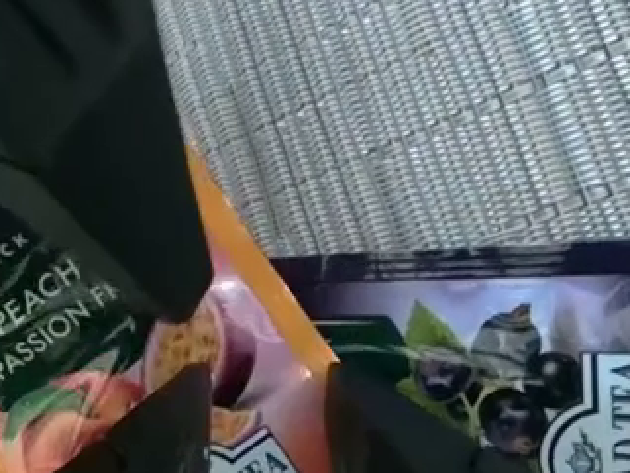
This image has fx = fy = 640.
Between the point at (x=169, y=10) and the point at (x=289, y=289), the object deeper in the scene is the point at (x=169, y=10).
The point at (x=250, y=440) and the orange packet seen at (x=67, y=377) sit about 3.2 centimetres from each other.
By my estimate, the orange packet seen at (x=67, y=377) is 9.8 centimetres from the camera.
Measured from the camera, the farther of the point at (x=377, y=446) and the point at (x=328, y=232) is the point at (x=328, y=232).
The distance from the point at (x=328, y=232) to the point at (x=568, y=228) is 3.8 centimetres.
